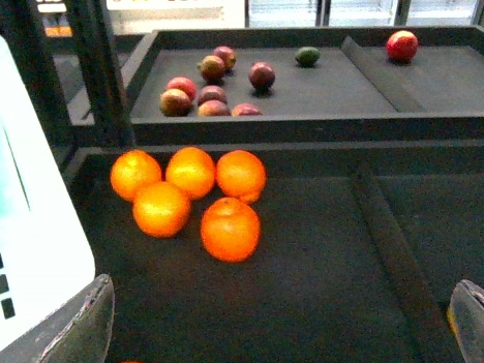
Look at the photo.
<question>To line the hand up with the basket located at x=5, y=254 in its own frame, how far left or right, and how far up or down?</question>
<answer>0.251 m left; 0.182 m down</answer>
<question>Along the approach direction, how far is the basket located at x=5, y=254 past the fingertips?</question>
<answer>Approx. 0.249 m</answer>
